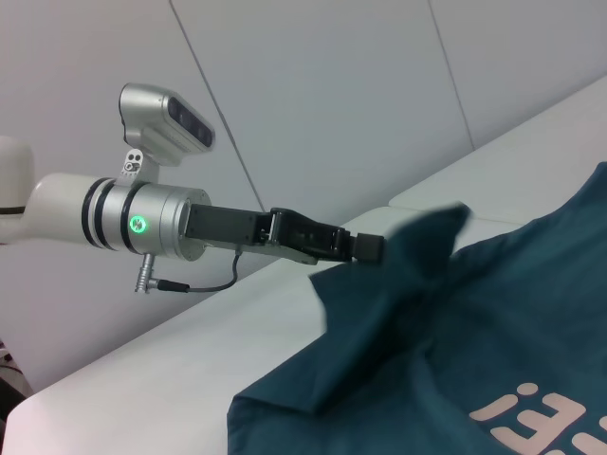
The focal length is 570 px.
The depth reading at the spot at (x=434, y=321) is 49.5 centimetres.
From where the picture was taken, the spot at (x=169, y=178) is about 82.8 centimetres away.
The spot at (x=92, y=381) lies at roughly 71.1 centimetres from the camera.
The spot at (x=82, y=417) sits 62.8 centimetres from the camera.
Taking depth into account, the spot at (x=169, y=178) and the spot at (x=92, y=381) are 29.2 centimetres apart.
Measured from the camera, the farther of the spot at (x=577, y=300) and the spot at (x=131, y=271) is the spot at (x=131, y=271).
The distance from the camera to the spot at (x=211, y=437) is 49.0 centimetres.
